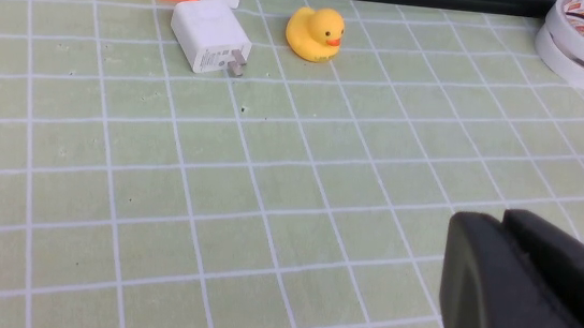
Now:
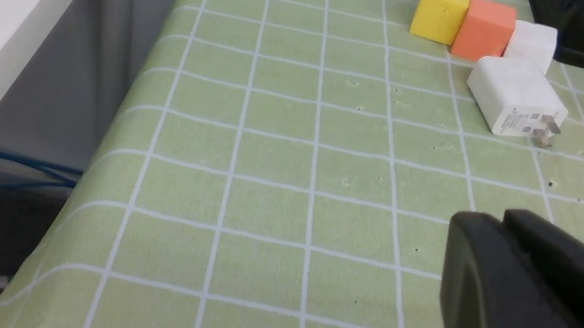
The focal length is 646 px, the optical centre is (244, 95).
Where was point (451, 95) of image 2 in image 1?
[157, 42]
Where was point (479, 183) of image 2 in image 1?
[183, 123]
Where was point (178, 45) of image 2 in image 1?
out of view
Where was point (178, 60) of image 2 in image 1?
out of view
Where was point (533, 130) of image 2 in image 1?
[226, 63]
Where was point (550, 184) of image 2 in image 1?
[242, 110]
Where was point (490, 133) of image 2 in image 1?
[191, 73]
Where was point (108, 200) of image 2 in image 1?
out of view
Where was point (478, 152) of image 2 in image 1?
[182, 94]
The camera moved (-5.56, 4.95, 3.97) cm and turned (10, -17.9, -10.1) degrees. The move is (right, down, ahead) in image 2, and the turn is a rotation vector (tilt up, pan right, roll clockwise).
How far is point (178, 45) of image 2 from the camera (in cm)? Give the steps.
In image 1: out of view, so can't triangulate
Depth by eye ≈ 45.7 cm
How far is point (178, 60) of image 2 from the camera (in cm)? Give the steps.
In image 1: out of view, so can't triangulate
Depth by eye ≈ 44.4 cm
